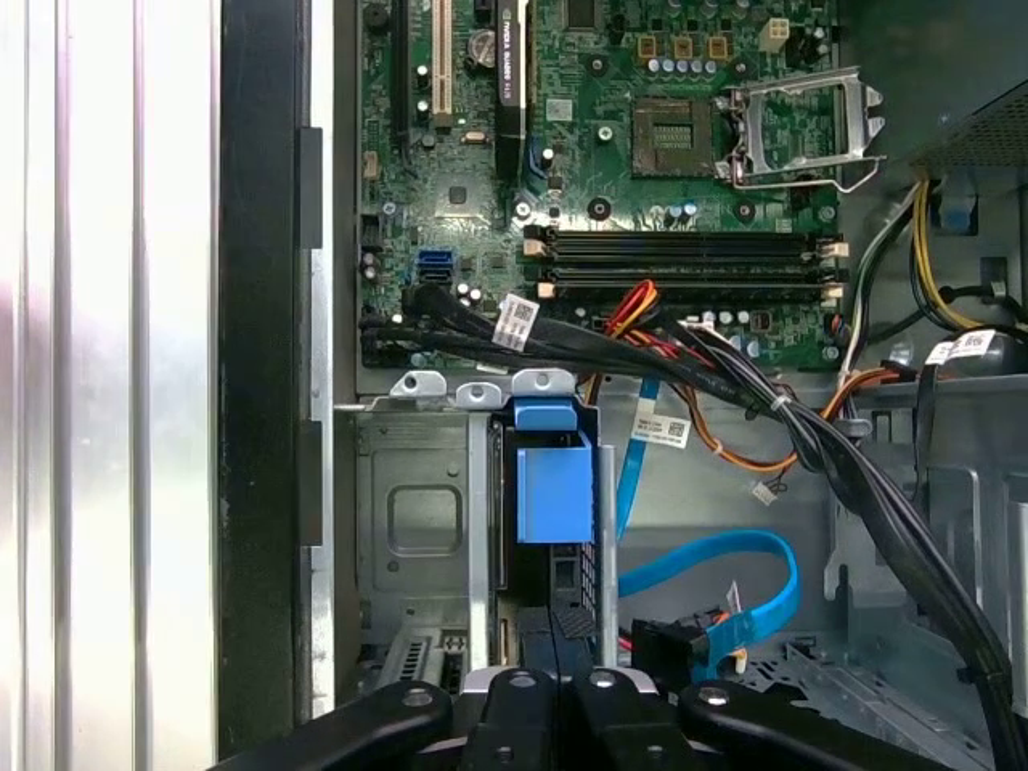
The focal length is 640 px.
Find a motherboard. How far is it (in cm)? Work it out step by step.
Position in the image: (551, 140)
Opposite edges: (362, 184), (829, 184)
Size in pixels = 829 - 362 = 467 px
Physical size ~ 23.0 cm
Distance from the camera = focal length * physical size / size in pixels = 640 * 23.0 / 467 = 31.5 cm
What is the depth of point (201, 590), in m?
0.327
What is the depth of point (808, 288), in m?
0.310
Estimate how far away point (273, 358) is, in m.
0.157
